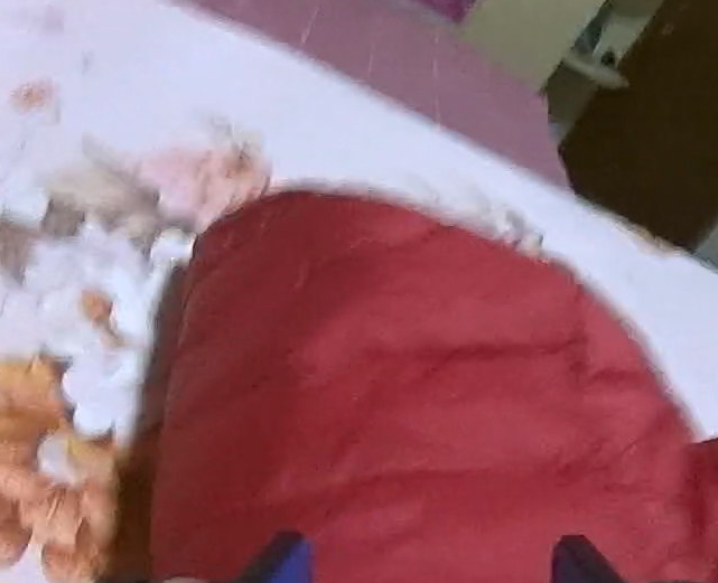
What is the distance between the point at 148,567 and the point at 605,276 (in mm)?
486

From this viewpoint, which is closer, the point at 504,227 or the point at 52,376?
the point at 52,376

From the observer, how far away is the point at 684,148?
3.258m

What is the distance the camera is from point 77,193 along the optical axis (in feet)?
1.301

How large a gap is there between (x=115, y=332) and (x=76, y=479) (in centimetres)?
8.1

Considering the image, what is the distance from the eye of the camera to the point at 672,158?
3.284 meters

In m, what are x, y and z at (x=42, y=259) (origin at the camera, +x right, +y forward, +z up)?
(-0.139, 0.347, 0.016)

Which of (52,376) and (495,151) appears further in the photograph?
(495,151)

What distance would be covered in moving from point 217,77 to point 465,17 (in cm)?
215.6

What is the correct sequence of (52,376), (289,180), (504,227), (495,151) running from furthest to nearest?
(495,151) → (504,227) → (289,180) → (52,376)

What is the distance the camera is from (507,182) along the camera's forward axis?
709mm

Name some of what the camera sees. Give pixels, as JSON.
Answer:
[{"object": "red padded jacket", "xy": [459, 424]}]

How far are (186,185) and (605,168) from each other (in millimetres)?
3109

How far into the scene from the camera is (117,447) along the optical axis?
29.2cm

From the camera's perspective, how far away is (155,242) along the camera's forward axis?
0.400m

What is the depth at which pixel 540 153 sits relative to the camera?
1763 millimetres

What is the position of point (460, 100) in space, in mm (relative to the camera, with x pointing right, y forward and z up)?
(215, 1768, 416)

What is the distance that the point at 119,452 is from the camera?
0.955 ft
